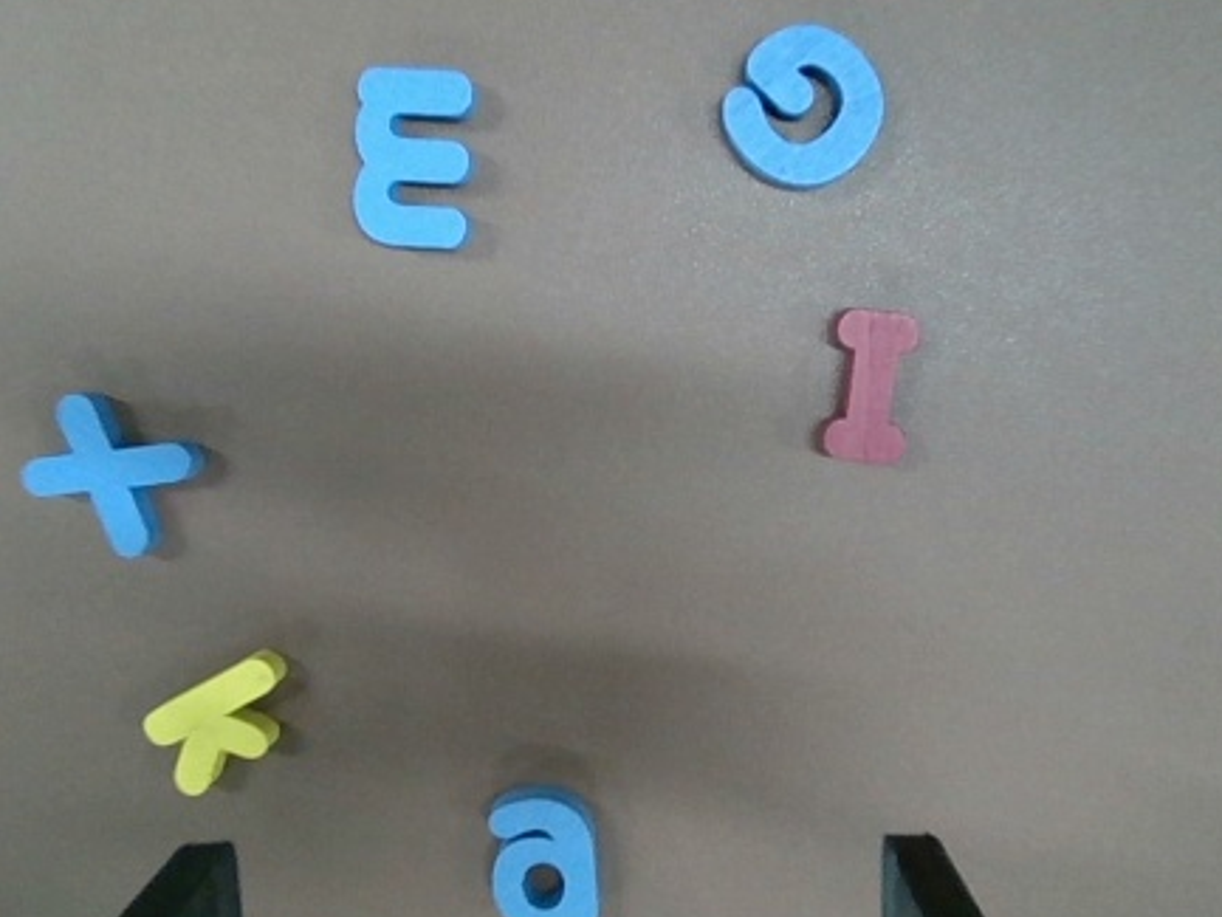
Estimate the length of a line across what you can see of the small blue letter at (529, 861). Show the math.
True span ≈ 2.3 cm
Opposite edges: (494, 864), (595, 857)
Span in the image = √((595 − 494)² + (864 − 857)²) = 101 px
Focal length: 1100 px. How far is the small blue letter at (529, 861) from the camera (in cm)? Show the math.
Distance = focal length × true span ÷ span in the image = 1100 × 2.3 ÷ 101 = 25.0 cm
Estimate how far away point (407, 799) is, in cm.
25.3
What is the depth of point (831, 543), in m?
0.242
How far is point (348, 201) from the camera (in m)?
0.235
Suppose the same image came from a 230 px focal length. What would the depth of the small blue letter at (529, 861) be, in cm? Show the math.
Distance = focal length × true span ÷ span in the image = 230 × 2.3 ÷ 101 = 5.2 cm
